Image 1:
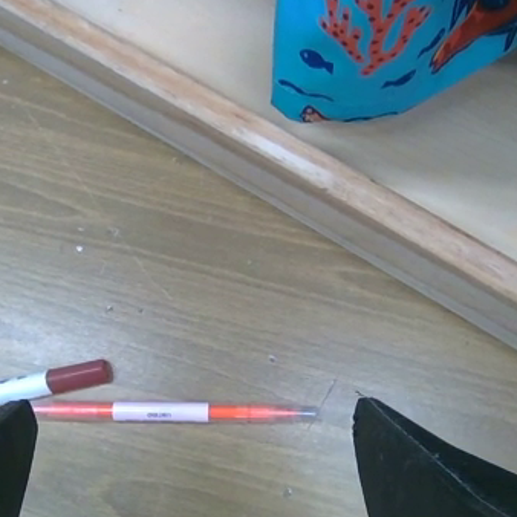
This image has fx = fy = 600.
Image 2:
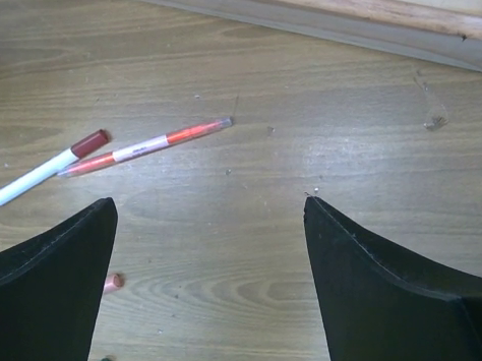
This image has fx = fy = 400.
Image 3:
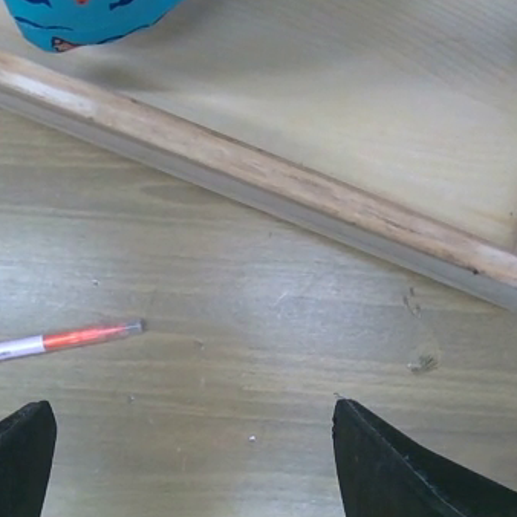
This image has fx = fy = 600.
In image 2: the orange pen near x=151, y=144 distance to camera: 13.0 inches
